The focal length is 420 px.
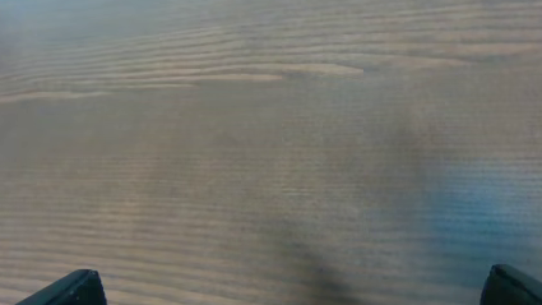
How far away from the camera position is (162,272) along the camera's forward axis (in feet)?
0.799

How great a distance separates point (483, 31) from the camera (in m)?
0.294

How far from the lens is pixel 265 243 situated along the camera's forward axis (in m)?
0.237

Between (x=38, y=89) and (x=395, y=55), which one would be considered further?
(x=38, y=89)

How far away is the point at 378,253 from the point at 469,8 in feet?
0.707

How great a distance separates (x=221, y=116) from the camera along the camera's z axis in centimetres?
31.0

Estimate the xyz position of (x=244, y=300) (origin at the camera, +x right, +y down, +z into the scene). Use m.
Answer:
(-0.014, 0.078, 0.221)

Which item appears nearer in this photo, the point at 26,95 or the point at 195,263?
the point at 195,263

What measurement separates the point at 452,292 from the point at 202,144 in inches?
7.25

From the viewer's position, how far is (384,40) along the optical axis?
31.6cm

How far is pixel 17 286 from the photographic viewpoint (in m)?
0.265

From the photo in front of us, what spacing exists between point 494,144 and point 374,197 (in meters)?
0.077

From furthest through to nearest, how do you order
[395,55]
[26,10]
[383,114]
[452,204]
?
[26,10] → [395,55] → [383,114] → [452,204]

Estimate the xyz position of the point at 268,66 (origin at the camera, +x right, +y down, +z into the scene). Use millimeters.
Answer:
(-2, -68, 331)

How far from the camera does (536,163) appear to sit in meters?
0.223

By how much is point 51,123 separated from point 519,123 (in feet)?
1.173

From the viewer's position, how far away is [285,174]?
26.3 centimetres

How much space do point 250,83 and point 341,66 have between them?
0.071 metres

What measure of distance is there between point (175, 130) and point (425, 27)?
0.206 meters

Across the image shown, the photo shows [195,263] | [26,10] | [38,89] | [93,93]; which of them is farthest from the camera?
[26,10]

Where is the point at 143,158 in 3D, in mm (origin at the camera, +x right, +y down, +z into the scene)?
(-92, 4, 304)

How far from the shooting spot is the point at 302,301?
212 millimetres

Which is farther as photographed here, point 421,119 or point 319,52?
point 319,52
